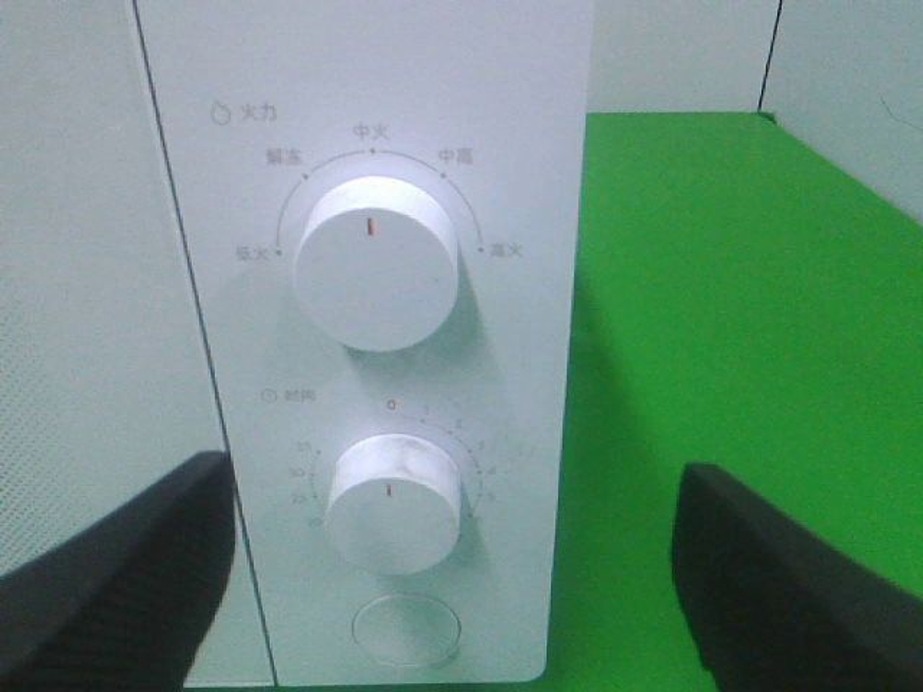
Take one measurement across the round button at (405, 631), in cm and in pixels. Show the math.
Real size ≈ 3.5 cm
Endpoints: (352, 631), (460, 631)
Apparent size = 460 − 352 = 108 px
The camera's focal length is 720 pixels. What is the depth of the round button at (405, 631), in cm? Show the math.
Depth = focal length × real size ÷ apparent size = 720 × 3.5 ÷ 108 = 23.3 cm
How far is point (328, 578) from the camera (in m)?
0.225
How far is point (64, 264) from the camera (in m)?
0.170
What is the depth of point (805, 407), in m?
0.389
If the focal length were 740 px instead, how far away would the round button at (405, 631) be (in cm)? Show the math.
Depth = focal length × real size ÷ apparent size = 740 × 3.5 ÷ 108 = 24.0 cm
